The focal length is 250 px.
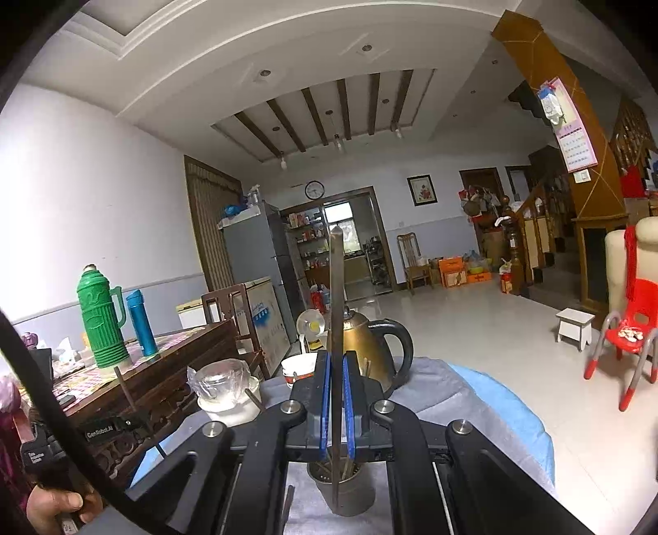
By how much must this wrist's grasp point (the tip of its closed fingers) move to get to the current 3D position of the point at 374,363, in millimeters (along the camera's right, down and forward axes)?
(92, 126, 413)

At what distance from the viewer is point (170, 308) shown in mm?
1854

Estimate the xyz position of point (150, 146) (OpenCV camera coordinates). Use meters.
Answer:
(-1.799, -1.419, 1.701)

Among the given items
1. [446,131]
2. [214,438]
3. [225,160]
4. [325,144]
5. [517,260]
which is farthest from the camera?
[446,131]

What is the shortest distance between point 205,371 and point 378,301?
384.3cm

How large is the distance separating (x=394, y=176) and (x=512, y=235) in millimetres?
2634

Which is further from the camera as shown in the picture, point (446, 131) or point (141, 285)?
point (446, 131)

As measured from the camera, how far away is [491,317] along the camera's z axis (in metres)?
2.227

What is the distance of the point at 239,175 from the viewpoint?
3.858 m

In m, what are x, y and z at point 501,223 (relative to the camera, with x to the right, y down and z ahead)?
(1.988, -0.786, 2.435)

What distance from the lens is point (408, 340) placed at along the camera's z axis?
54.9 centimetres

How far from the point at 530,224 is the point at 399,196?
8.575 ft

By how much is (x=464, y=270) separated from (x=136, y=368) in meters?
4.441

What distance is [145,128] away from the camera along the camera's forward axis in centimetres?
156.2

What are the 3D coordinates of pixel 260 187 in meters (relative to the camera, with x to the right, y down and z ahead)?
(-1.392, -2.000, 4.484)

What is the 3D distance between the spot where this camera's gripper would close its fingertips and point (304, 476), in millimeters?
381

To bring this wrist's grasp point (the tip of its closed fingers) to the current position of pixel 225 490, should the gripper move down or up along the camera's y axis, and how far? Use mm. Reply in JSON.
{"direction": "down", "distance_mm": 23}

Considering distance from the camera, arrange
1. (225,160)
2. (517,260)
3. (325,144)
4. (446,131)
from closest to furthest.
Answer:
(517,260)
(225,160)
(325,144)
(446,131)

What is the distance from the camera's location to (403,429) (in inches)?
2.67

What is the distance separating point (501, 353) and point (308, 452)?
1.985 metres

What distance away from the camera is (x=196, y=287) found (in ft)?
7.594

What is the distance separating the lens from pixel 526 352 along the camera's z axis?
4.616 ft

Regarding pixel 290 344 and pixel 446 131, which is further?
pixel 446 131

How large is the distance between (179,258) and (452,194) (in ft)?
15.388

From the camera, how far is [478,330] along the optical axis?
2.059 metres

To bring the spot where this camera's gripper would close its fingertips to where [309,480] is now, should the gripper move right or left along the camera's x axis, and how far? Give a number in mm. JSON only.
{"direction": "left", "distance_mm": 41}
